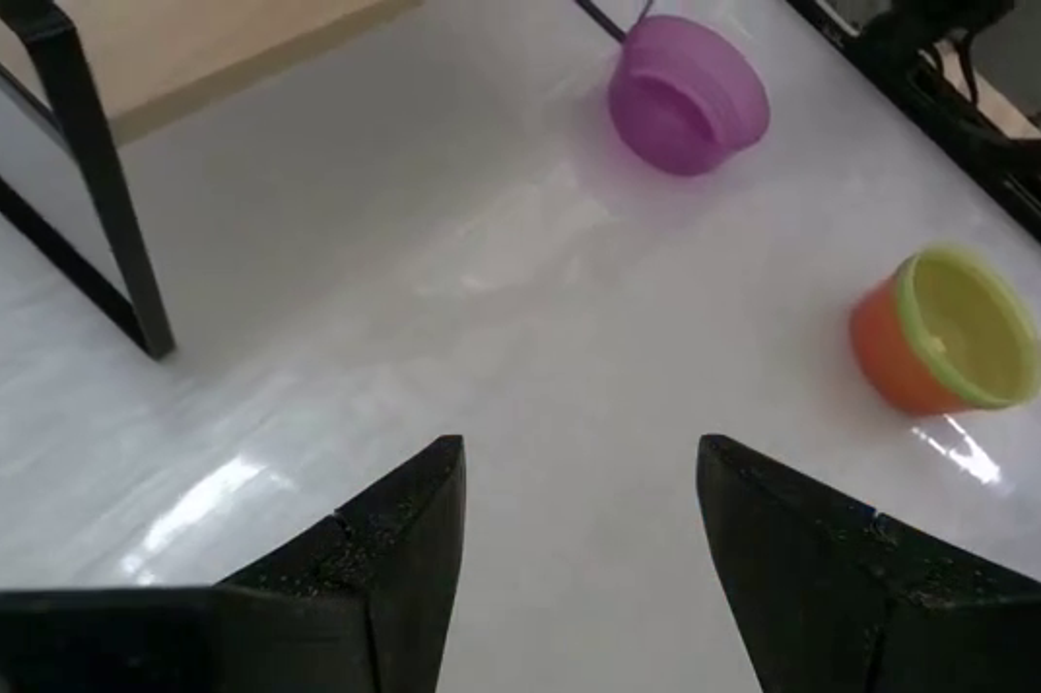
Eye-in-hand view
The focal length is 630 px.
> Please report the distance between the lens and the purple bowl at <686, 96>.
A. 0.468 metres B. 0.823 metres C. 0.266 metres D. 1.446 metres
A
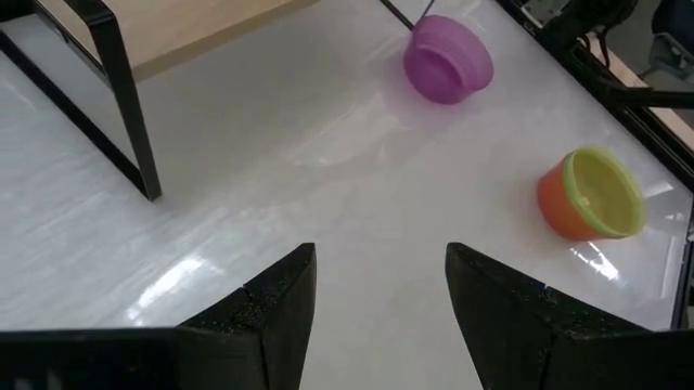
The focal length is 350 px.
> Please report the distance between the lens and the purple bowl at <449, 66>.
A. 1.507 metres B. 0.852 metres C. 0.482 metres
C
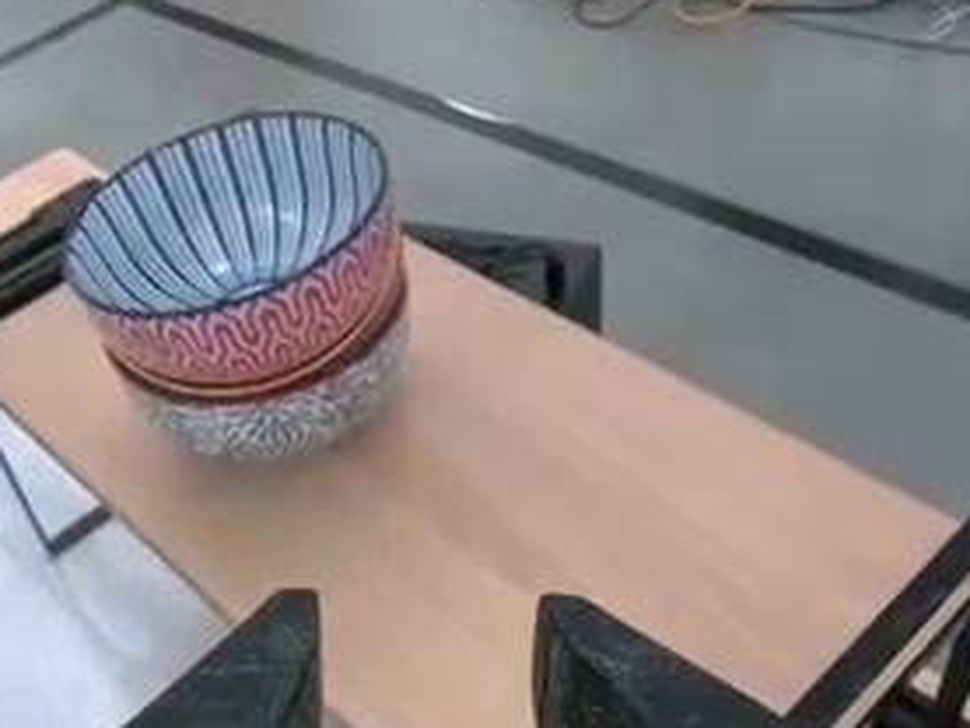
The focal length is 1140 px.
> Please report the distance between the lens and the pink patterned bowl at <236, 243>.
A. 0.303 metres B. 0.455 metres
B
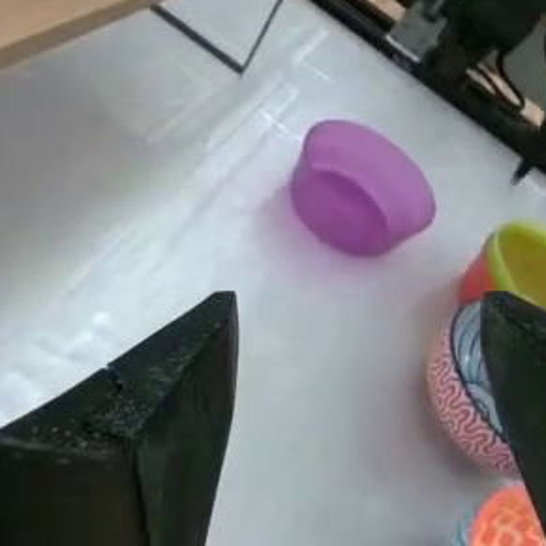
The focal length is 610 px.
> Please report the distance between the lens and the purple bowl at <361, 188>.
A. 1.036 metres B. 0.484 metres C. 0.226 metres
B
